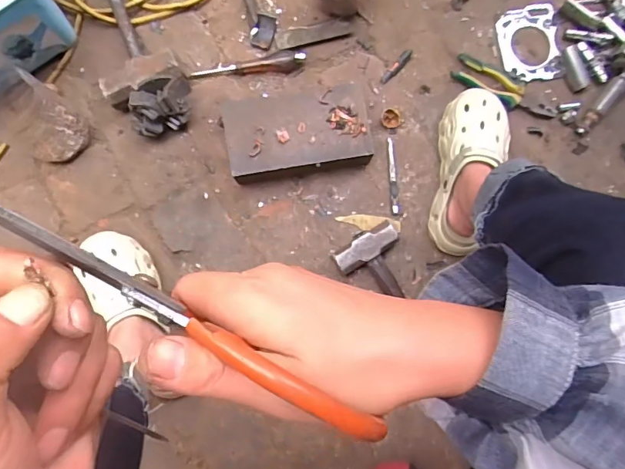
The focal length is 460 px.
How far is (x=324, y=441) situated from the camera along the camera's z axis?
28.02 inches

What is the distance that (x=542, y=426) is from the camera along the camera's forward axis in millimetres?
202

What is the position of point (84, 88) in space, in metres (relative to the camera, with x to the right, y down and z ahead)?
(-0.365, -0.235, 0.752)

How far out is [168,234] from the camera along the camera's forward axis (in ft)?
2.403

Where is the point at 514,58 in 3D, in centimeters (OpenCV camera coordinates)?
(32.4, -28.2, 71.4)

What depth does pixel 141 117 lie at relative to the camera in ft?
2.307

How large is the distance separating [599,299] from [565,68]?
630 millimetres

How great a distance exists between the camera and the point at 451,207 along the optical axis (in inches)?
26.23

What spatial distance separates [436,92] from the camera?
72.8cm

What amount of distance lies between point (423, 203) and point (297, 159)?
0.697 ft

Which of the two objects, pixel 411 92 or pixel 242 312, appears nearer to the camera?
pixel 242 312

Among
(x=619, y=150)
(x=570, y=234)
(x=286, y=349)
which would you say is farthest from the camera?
(x=619, y=150)

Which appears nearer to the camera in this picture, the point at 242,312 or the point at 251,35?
the point at 242,312

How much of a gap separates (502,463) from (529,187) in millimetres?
284

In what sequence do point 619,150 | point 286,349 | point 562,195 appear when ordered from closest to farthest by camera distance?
point 286,349, point 562,195, point 619,150

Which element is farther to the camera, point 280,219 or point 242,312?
point 280,219

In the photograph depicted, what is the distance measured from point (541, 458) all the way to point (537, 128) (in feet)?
2.067

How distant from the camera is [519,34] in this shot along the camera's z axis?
2.345ft

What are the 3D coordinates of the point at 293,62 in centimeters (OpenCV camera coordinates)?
(-3.0, -27.7, 73.4)

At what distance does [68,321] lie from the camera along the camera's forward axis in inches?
6.29

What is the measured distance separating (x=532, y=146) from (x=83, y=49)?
74.1 centimetres

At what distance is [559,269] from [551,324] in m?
0.116

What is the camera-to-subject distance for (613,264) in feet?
0.891
